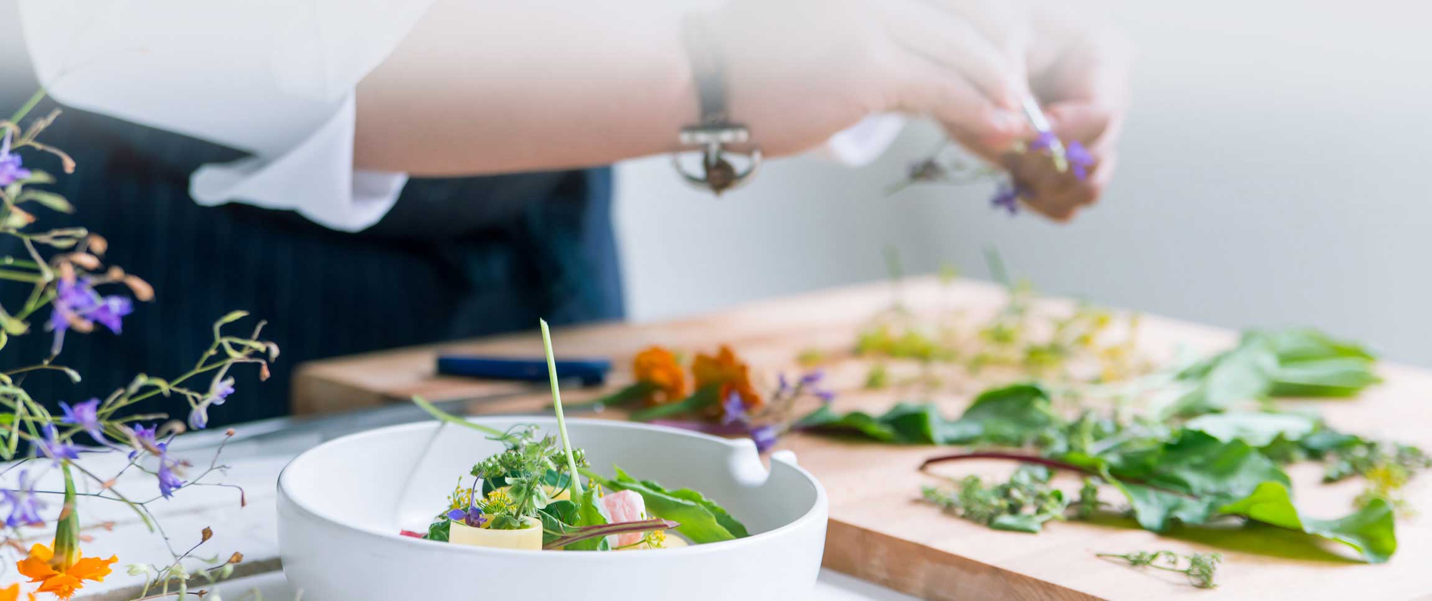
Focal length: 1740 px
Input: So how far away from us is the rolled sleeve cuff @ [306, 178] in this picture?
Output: Around 79.2 cm.
